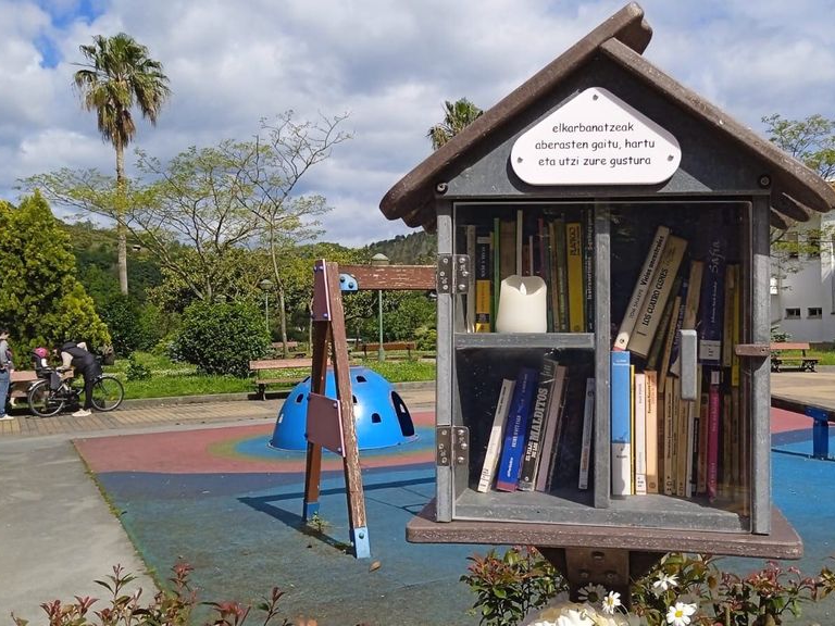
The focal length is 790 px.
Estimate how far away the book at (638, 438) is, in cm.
234.8
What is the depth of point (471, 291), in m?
2.43
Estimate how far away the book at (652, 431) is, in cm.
235.9
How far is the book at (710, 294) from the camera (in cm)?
235.0
